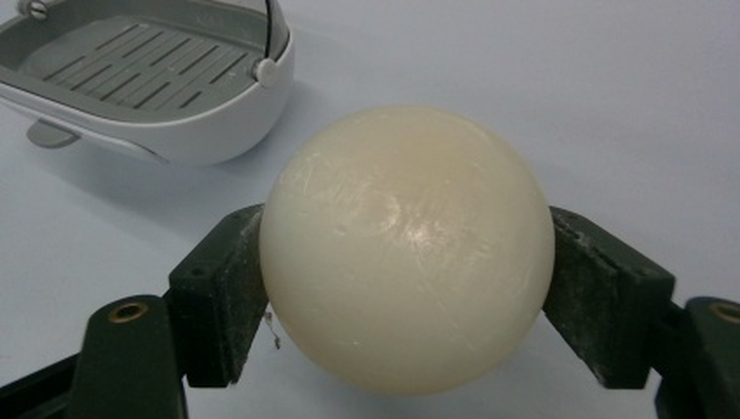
width of the cream-white smooth ball? In centimeters, please. Digits only.
Answer:
6.2
How far from the camera would you say the cream-white smooth ball is? In centimeters, please. Digits only.
Answer:
7.1
